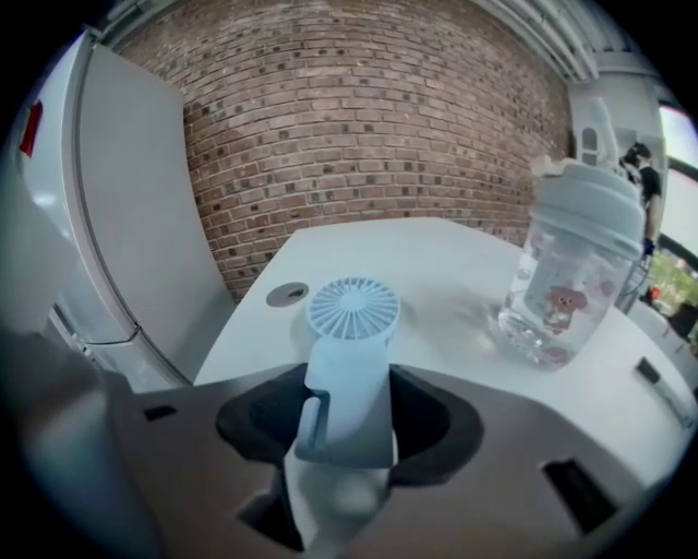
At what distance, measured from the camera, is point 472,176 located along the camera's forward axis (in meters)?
0.751

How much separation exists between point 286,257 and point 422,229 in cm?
41.3

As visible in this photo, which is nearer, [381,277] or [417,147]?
[381,277]

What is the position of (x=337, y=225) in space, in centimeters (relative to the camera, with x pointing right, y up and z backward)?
(-5.9, 23.1, -64.5)

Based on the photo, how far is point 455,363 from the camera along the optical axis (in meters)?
0.115

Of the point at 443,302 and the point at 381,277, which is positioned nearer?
the point at 443,302

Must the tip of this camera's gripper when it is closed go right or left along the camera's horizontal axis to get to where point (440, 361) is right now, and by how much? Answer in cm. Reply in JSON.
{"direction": "right", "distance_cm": 7.9}

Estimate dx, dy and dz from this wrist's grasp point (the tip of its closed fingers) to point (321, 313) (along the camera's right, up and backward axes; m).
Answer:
(-0.015, 0.031, -0.007)

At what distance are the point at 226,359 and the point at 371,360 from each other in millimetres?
145

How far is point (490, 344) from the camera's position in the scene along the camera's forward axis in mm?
122

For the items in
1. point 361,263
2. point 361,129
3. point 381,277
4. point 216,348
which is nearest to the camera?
point 216,348

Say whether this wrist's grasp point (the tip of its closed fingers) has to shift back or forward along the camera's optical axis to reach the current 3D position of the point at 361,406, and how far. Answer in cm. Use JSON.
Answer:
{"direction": "back", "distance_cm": 3.0}

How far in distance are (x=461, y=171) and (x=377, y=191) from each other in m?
0.532

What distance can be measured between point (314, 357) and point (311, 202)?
76.2 centimetres

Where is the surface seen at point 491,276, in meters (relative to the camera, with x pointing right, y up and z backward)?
(0.223, 0.010, -0.219)

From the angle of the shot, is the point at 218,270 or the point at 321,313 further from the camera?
the point at 218,270

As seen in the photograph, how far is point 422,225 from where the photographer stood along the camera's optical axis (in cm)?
54.8

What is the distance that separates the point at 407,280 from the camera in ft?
0.770

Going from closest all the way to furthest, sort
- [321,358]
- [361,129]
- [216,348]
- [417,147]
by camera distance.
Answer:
[321,358] → [216,348] → [361,129] → [417,147]

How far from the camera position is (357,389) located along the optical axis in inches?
3.29

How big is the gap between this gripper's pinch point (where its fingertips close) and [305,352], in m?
0.051

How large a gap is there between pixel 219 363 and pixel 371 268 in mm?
247

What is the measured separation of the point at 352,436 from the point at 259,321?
0.164m

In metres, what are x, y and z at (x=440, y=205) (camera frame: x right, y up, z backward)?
(0.494, 0.433, -0.818)

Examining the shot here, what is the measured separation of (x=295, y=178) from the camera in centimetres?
64.4

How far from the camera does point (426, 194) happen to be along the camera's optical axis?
778mm

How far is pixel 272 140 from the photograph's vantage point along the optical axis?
54.0cm
